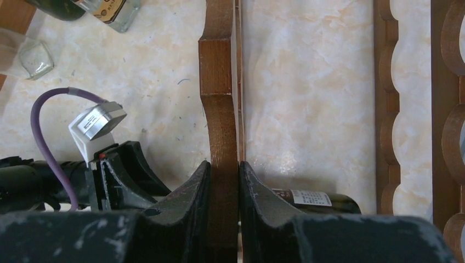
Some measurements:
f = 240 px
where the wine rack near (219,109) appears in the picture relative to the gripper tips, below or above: Above.
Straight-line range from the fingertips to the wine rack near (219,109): 2 in.
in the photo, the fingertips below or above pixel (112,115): Below.
